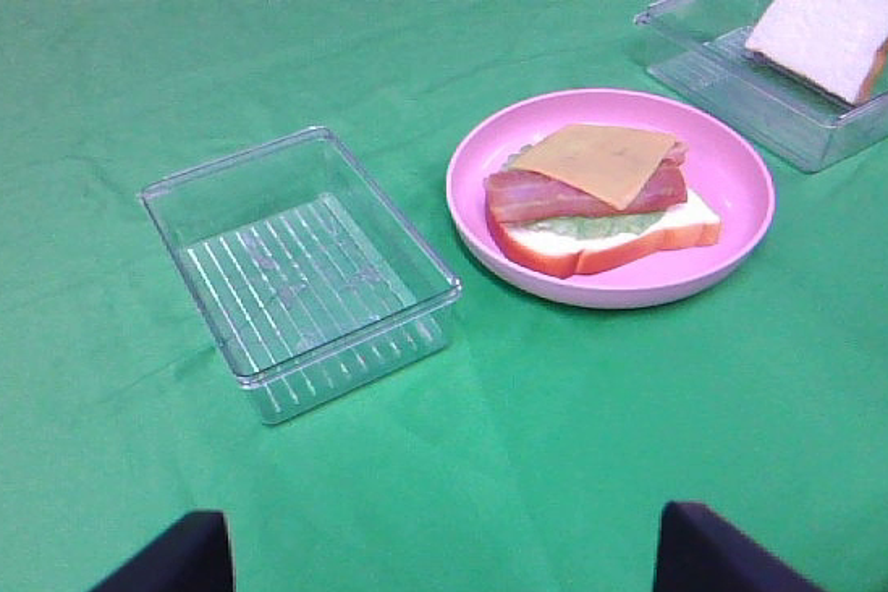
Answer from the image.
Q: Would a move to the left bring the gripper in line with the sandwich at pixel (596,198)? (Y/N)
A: N.
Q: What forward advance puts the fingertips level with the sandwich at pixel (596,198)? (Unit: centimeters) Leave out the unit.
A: 40.8
